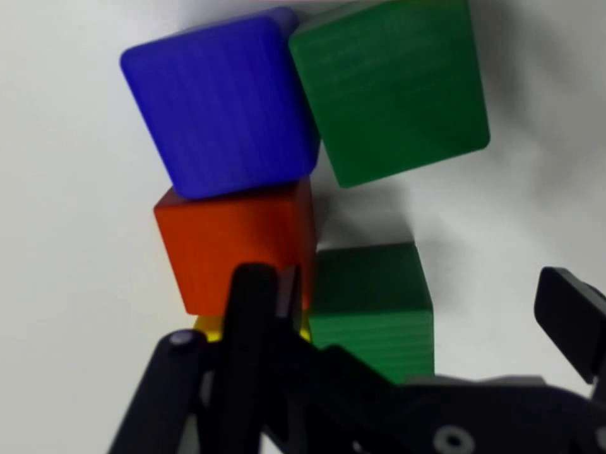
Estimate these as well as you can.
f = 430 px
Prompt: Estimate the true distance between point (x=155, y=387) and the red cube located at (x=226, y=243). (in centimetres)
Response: 7.3 cm

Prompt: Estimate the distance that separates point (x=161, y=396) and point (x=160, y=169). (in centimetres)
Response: 13.4 cm

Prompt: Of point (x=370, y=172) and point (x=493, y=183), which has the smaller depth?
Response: Point (x=370, y=172)

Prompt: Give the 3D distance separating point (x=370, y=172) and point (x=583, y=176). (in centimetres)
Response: 11.3 cm

